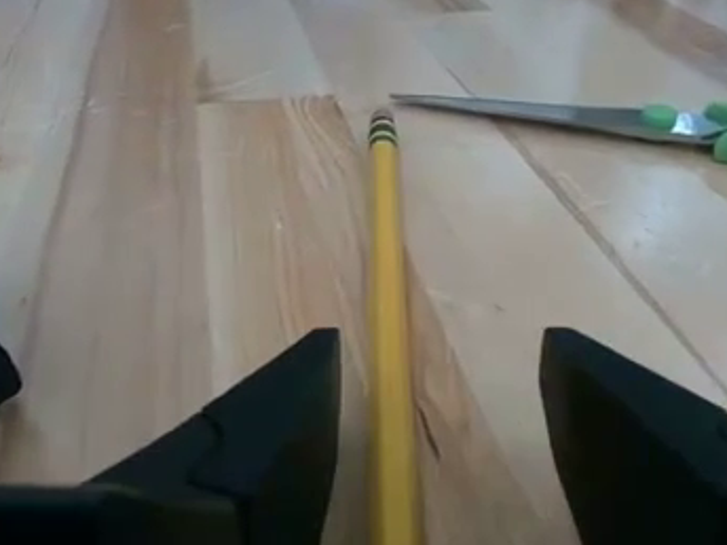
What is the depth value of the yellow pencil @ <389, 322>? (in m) 0.133
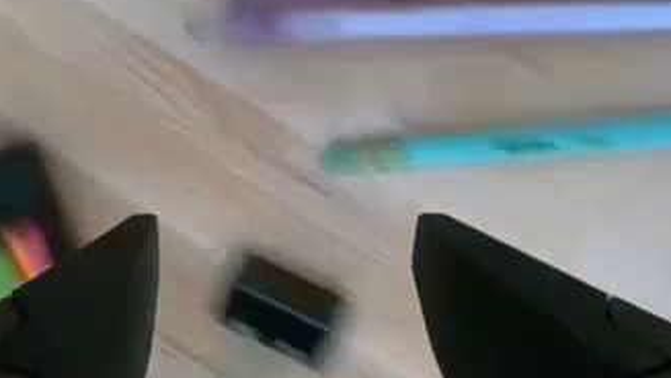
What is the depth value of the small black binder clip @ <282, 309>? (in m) 0.182
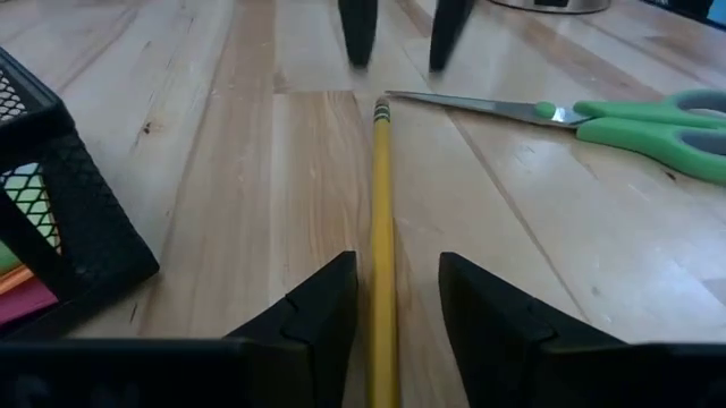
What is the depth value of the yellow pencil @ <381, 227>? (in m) 0.074
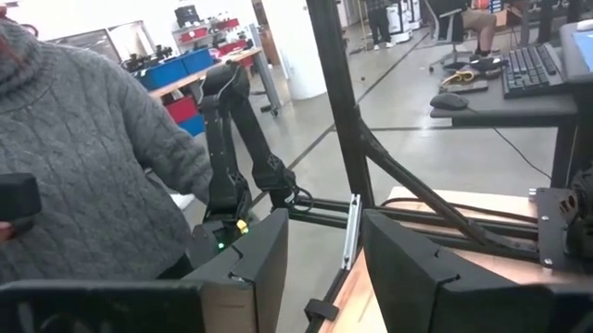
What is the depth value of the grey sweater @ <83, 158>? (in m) 0.468
